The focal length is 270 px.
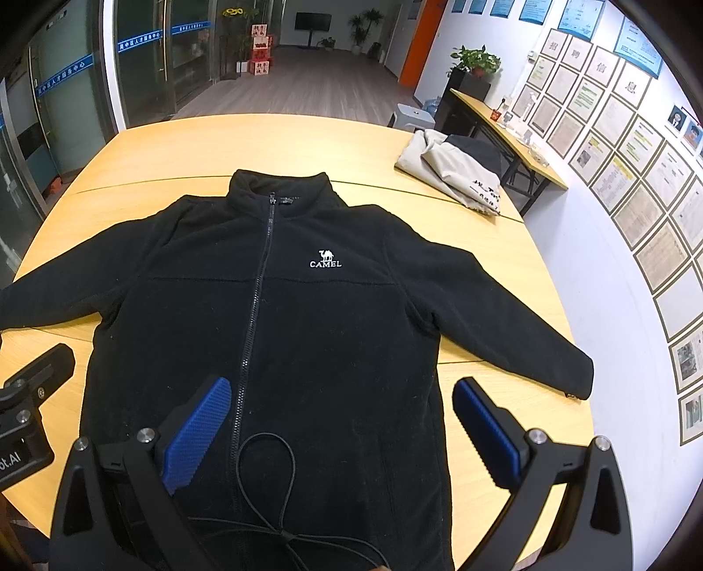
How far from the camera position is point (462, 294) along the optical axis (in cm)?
39.6

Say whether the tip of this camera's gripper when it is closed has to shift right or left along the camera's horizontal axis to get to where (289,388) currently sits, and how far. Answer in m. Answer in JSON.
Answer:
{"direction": "left", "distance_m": 0.061}

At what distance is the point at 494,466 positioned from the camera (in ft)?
0.220

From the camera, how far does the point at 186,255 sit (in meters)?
0.351

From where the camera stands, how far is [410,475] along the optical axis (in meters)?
0.248

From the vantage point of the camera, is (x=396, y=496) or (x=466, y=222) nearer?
(x=396, y=496)

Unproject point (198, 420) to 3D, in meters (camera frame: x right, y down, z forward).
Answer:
(-0.051, 0.043, 0.077)

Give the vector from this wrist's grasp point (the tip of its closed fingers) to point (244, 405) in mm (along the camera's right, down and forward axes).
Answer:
(-110, 81, 139)

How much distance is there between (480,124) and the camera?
139.7 centimetres

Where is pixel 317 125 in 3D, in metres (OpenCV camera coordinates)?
(-0.072, -0.497, 0.647)

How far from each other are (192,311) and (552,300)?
0.673m

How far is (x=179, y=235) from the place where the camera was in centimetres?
37.2

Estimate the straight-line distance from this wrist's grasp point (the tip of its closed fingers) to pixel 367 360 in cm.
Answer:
19.3

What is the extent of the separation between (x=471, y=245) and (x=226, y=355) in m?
0.471

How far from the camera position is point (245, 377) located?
0.284 m

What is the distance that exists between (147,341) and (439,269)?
0.443 meters

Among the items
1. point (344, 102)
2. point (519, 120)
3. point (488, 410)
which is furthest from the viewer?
point (344, 102)

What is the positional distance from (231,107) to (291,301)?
2809mm

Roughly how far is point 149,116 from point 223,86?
136.5 cm

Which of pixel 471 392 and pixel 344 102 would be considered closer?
pixel 471 392

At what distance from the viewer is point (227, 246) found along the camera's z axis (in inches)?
14.62

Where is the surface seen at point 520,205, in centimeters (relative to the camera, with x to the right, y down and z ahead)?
(112.6, -59.1, 134.3)

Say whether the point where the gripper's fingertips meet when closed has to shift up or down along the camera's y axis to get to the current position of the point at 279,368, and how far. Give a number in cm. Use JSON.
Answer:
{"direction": "down", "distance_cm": 4.3}

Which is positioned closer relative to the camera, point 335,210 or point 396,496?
point 396,496

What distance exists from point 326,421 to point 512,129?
1.898 m

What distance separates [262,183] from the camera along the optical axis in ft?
1.444

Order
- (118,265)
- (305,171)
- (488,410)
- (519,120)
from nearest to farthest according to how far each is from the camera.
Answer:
1. (488,410)
2. (118,265)
3. (305,171)
4. (519,120)
